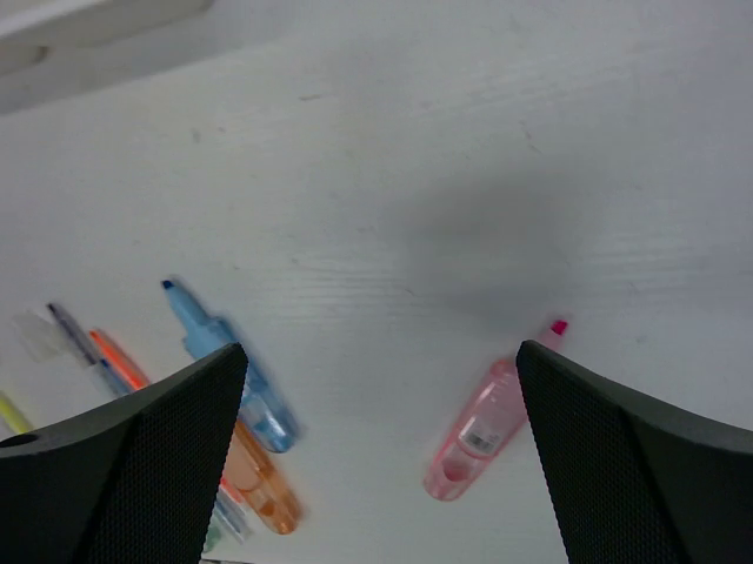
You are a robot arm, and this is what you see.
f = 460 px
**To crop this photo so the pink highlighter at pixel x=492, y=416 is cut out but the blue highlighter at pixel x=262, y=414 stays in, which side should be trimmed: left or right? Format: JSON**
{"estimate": "right"}

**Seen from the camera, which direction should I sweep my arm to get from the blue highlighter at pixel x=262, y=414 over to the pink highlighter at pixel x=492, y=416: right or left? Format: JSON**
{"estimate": "right"}

